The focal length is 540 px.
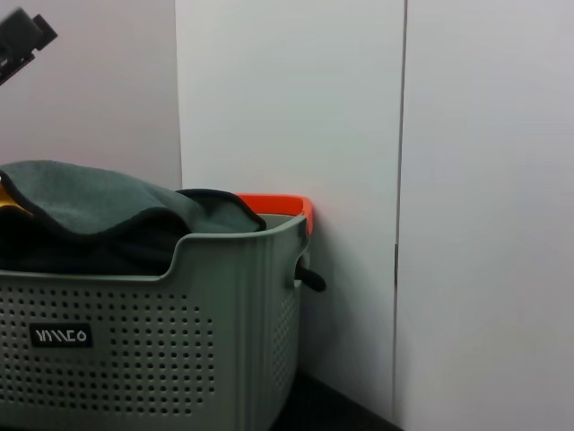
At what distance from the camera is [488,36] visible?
1.501 ft

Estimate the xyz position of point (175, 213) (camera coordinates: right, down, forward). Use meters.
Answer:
(-0.110, -0.004, 0.508)

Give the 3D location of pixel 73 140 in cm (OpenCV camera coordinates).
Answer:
(-29.3, -10.3, 73.2)

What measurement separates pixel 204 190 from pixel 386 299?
0.261m

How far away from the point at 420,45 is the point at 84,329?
391mm

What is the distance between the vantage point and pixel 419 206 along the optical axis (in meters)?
0.530

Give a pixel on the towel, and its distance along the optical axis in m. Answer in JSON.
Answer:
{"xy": [100, 202], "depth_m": 0.499}

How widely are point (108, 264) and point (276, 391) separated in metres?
0.194

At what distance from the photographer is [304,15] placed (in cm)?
61.0

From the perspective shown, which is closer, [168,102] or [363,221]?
[363,221]

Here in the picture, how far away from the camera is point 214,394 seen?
1.517 feet

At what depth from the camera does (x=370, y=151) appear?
0.565m

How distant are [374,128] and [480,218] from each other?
0.475 ft

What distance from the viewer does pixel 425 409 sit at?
0.559 metres

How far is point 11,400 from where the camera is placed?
0.488 metres

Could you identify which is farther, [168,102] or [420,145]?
[168,102]

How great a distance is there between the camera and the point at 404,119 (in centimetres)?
53.1
